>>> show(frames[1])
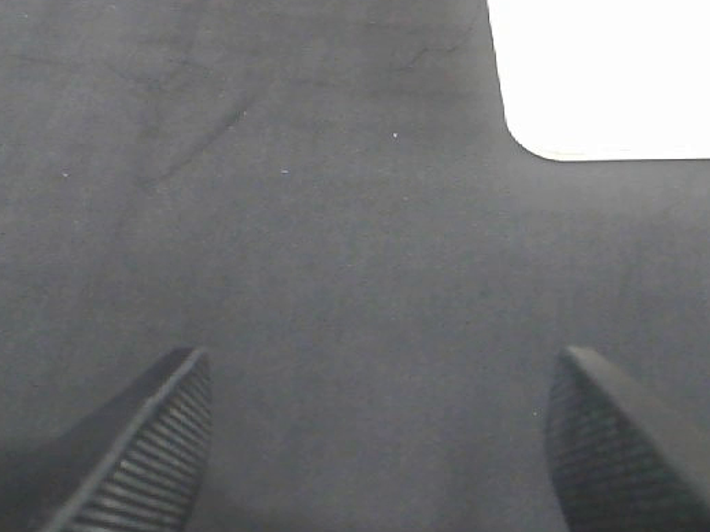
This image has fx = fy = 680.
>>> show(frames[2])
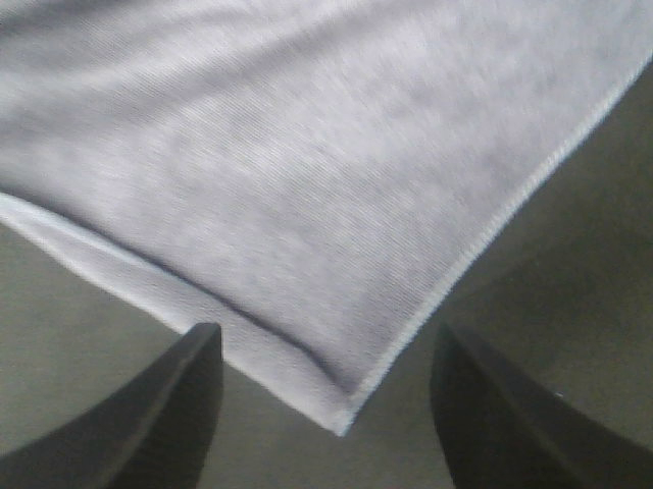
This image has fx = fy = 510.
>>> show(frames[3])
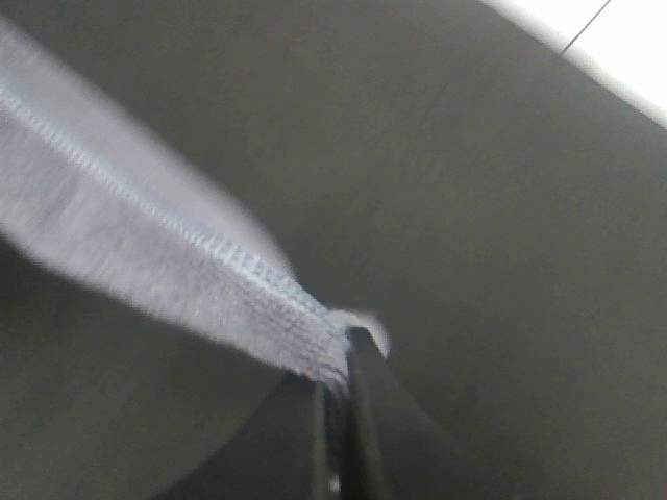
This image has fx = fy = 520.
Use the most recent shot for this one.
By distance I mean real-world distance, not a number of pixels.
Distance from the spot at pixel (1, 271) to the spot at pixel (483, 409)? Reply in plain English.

roughly 35.0 centimeters

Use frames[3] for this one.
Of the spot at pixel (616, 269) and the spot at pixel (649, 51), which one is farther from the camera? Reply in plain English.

I think the spot at pixel (649, 51).

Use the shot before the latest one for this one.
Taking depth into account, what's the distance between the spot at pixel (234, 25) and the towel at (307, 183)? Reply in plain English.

Somewhere around 8.4 centimeters.

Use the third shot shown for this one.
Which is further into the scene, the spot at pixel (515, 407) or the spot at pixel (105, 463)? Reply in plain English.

It's the spot at pixel (515, 407).

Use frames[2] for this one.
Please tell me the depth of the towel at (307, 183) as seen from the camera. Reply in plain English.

23.4 centimeters from the camera.

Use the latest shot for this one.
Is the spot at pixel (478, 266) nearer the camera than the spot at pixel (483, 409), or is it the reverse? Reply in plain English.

Looks like the spot at pixel (483, 409).

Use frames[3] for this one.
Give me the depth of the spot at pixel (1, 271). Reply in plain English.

About 34.3 centimeters from the camera.

